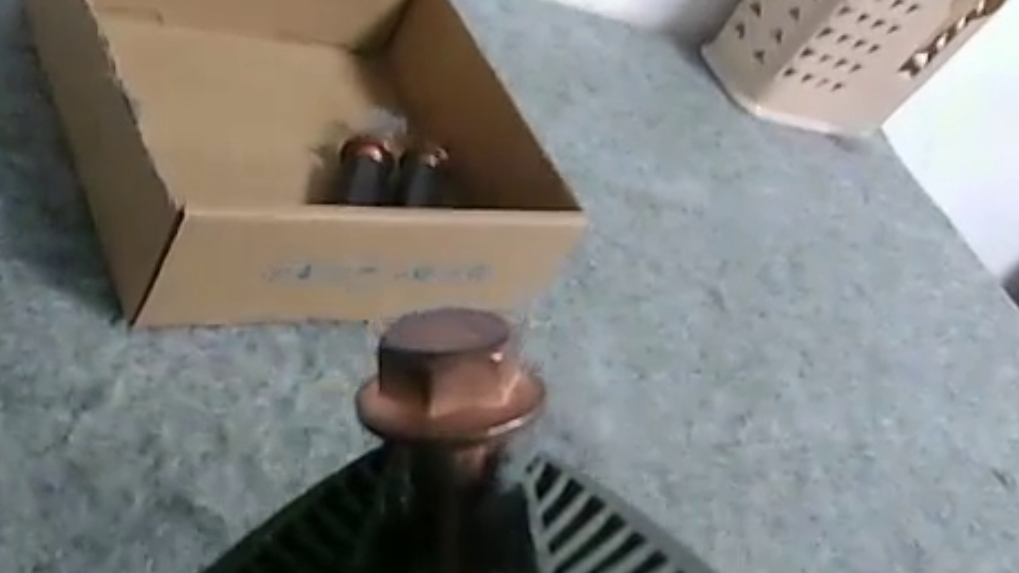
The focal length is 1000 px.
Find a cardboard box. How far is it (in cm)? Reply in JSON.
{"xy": [214, 43], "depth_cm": 39.0}
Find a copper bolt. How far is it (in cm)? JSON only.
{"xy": [451, 391], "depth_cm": 10.9}
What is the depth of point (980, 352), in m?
0.549
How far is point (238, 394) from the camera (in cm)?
28.8
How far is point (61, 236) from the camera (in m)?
0.294
